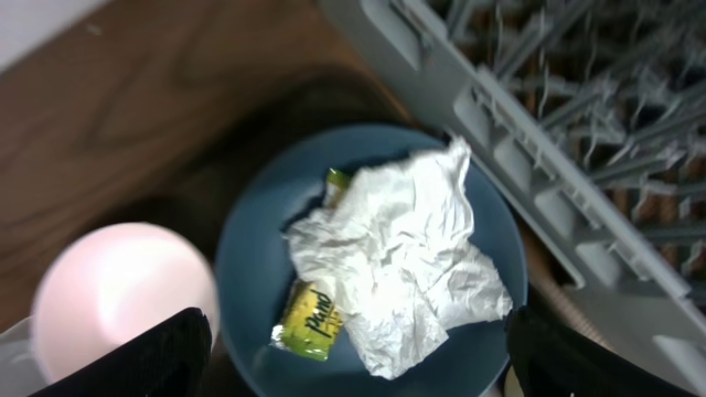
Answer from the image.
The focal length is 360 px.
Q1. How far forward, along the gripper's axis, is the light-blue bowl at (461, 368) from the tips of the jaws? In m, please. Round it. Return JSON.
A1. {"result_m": 0.09}

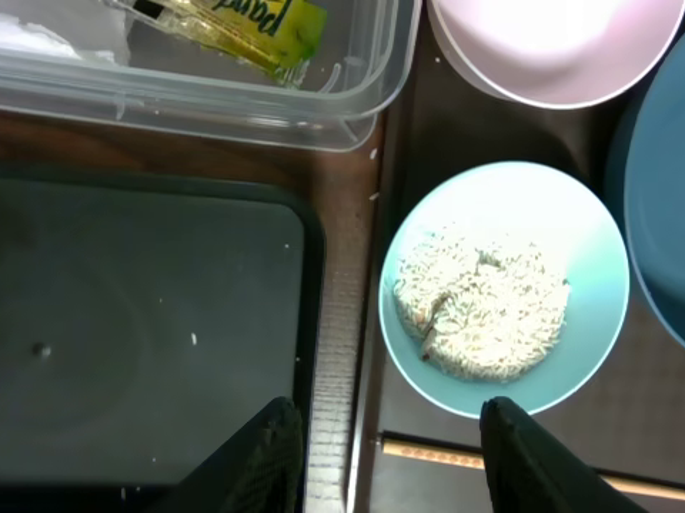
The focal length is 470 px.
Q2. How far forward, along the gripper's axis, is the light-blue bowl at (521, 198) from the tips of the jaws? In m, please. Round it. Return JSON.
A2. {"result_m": 0.15}

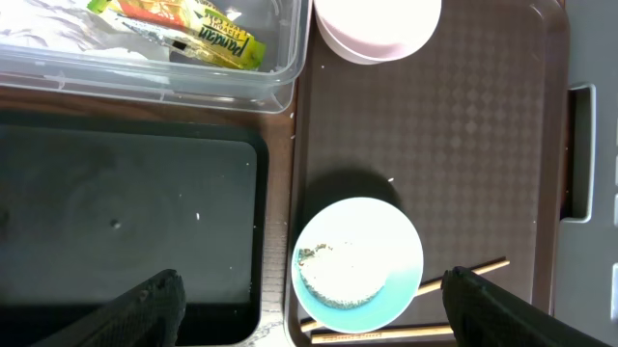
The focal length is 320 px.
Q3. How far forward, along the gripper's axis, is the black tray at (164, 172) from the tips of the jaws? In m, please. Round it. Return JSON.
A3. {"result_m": 0.19}

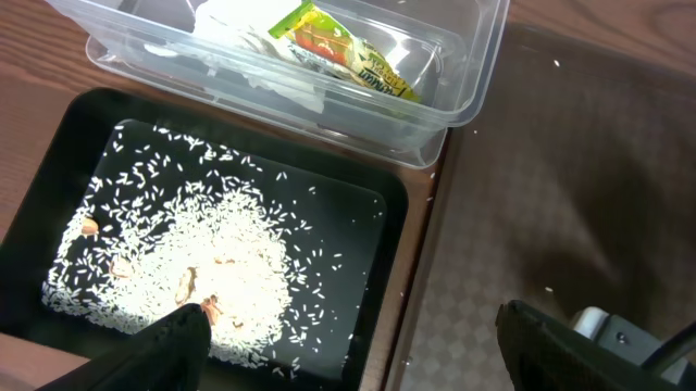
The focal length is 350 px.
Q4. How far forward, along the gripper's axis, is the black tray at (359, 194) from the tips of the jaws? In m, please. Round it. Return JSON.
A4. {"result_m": 0.21}

